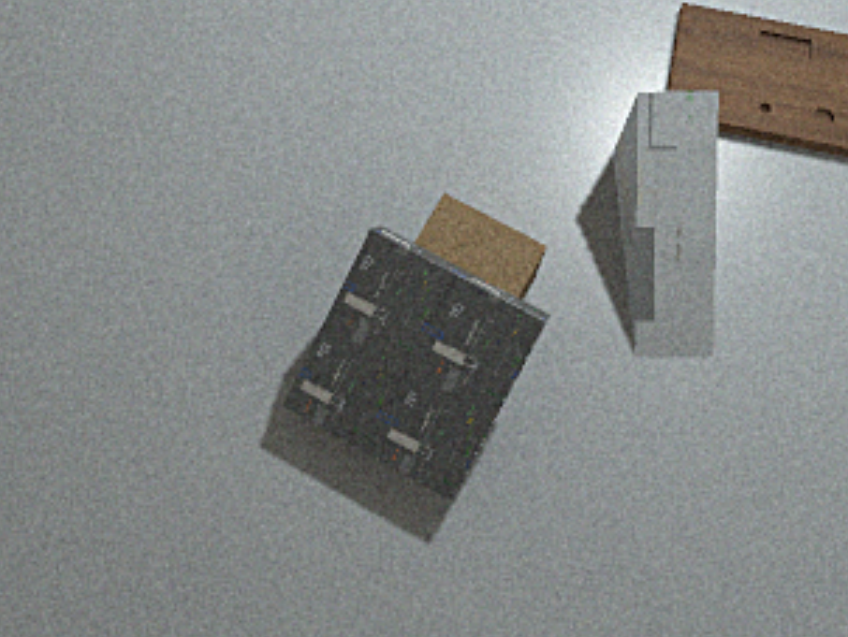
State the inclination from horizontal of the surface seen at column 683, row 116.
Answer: ~29°
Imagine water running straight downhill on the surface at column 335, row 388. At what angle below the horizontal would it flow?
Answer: ~30°
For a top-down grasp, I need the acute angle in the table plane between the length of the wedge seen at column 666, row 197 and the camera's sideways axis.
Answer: ~87°
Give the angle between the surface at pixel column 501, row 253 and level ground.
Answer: ~0°
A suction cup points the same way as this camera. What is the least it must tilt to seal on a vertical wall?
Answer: ~70°
